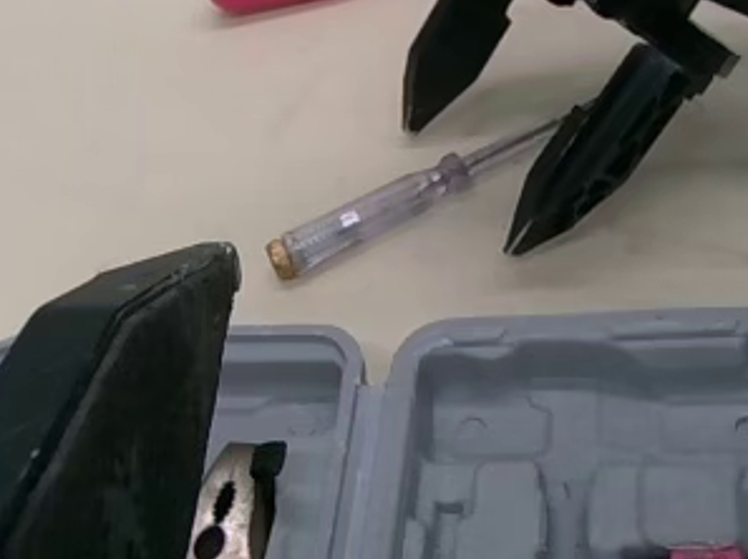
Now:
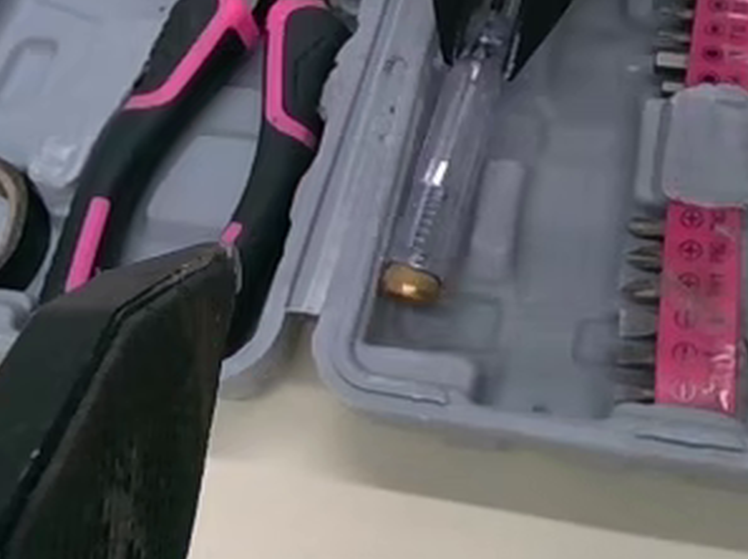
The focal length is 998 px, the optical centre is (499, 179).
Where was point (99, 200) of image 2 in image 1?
out of view
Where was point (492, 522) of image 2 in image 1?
out of view
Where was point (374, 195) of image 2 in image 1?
out of view
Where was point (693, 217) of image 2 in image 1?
out of view
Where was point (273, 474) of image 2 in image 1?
out of view
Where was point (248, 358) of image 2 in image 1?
out of view
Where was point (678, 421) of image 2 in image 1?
out of view
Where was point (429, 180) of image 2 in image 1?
out of view
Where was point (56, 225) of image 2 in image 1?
out of view
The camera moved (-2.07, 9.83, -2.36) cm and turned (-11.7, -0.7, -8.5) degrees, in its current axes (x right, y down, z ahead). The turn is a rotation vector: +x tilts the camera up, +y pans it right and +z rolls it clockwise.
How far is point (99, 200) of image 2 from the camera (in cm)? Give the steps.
In image 1: out of view, so can't triangulate
Estimated depth ≈ 22.2 cm
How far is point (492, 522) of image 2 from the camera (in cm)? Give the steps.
In image 1: out of view, so can't triangulate
Estimated depth ≈ 19.2 cm
